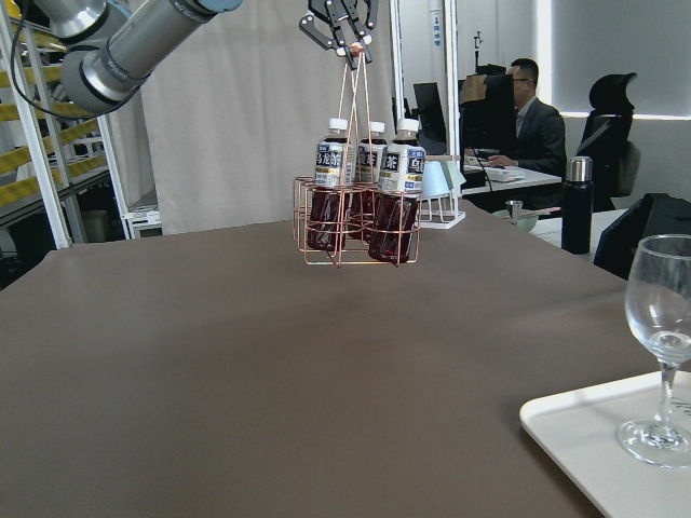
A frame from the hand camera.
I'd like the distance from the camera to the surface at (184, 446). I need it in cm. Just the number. 53.5
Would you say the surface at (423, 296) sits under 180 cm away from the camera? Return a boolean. true
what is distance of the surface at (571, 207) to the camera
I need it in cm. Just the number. 126.1
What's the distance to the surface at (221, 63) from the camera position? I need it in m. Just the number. 1.937
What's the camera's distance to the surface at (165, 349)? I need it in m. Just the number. 0.762
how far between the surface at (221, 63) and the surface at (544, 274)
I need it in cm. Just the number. 154.7
